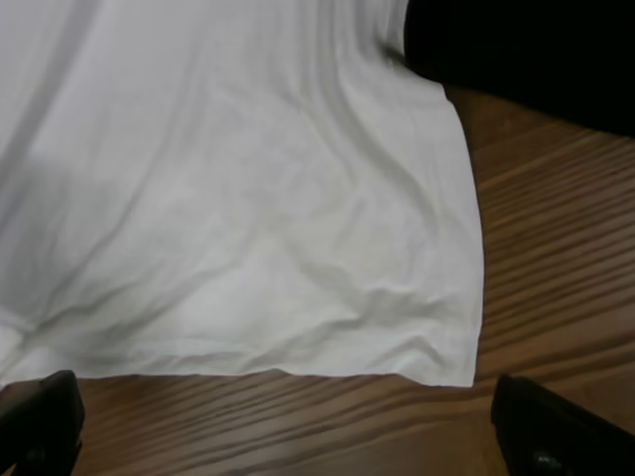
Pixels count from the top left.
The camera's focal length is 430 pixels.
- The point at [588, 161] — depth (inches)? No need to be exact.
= 10
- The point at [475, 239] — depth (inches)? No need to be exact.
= 11
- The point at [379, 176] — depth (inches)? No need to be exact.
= 11
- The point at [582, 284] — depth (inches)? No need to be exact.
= 11
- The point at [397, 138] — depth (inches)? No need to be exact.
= 11
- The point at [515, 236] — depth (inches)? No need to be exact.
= 11
